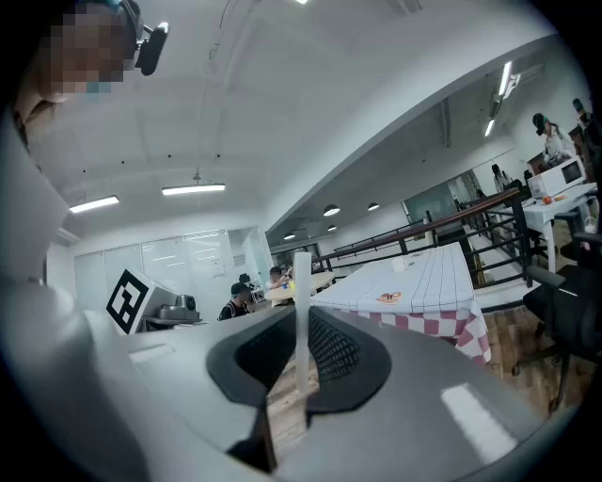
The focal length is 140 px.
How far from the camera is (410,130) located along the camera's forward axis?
2.88 metres

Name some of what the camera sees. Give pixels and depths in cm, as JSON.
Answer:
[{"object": "straw", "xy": [303, 311], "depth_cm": 10.5}]

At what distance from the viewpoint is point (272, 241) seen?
236.27 inches

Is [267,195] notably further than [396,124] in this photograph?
Yes

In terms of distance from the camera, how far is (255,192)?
163.67 inches

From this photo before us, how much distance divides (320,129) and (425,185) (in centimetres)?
510.4

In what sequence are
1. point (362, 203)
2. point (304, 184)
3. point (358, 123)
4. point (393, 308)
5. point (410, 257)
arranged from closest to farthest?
1. point (393, 308)
2. point (410, 257)
3. point (358, 123)
4. point (304, 184)
5. point (362, 203)

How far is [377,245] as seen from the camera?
5.360 ft

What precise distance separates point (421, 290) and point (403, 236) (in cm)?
102.8

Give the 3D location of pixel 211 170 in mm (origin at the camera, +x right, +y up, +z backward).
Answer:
(-2220, 1655, -2904)

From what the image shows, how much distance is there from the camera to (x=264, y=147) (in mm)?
2836

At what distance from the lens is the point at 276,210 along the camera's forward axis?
3.46m

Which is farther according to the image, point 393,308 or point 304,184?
point 304,184

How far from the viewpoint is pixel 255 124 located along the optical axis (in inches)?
87.75

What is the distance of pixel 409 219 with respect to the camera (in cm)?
542.2

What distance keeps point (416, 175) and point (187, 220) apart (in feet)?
25.80

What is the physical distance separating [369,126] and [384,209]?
5390mm

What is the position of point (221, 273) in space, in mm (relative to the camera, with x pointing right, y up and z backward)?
(-2001, -848, -3173)
